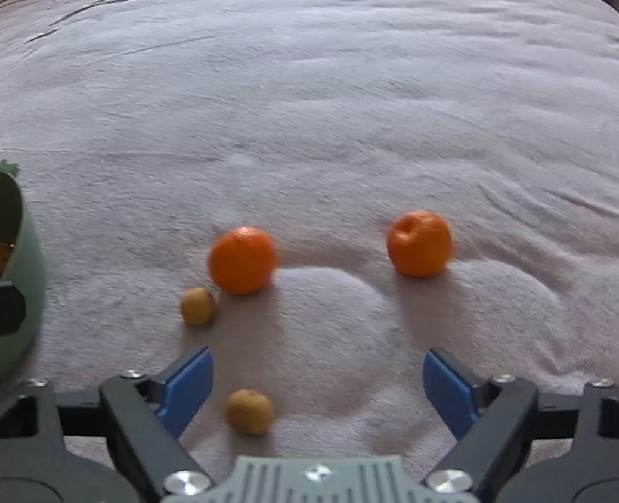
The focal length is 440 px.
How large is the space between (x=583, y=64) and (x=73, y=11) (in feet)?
3.48

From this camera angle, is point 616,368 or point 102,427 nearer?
point 102,427

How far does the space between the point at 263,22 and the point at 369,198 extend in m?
0.44

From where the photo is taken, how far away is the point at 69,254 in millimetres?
330

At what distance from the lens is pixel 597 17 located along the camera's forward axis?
2.368 ft

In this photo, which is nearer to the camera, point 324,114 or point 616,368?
point 616,368

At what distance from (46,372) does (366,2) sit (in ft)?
2.34

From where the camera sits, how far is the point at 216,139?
41.7 centimetres

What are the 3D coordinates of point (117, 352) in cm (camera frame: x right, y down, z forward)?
(-12.6, 6.6, 26.9)

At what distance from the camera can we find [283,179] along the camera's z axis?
370mm

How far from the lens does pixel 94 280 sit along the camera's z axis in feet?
1.02

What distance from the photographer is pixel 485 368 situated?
248mm

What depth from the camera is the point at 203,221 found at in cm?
34.3

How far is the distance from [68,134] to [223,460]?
410mm

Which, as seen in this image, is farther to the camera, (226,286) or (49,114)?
(49,114)

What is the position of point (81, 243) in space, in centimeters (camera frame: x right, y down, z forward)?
(-18.8, -0.6, 33.6)

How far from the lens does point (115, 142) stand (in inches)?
16.92
